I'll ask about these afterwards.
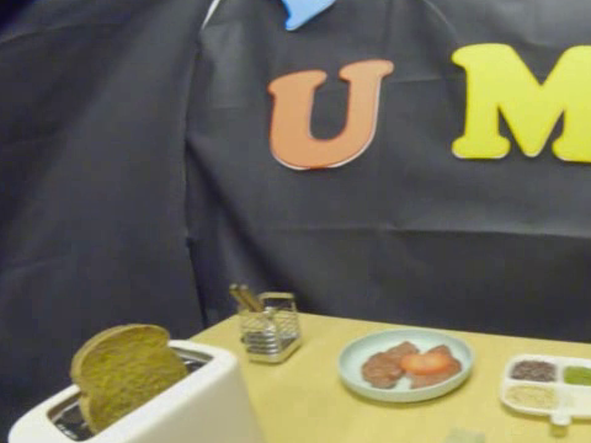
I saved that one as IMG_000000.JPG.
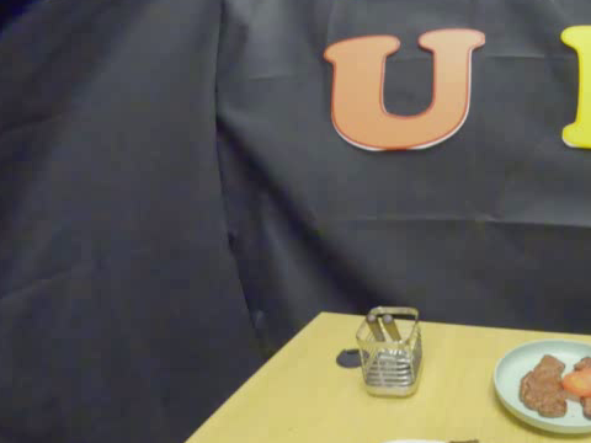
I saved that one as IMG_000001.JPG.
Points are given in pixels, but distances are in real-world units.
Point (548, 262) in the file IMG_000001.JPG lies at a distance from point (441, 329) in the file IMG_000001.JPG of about 26 centimeters.
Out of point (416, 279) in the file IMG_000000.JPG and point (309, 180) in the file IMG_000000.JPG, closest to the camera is point (416, 279) in the file IMG_000000.JPG.
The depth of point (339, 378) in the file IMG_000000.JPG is 55 centimeters.
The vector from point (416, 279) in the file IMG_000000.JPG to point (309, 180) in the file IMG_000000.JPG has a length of 38 centimeters.
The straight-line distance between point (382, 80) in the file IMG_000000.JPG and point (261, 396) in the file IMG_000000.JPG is 79 centimeters.
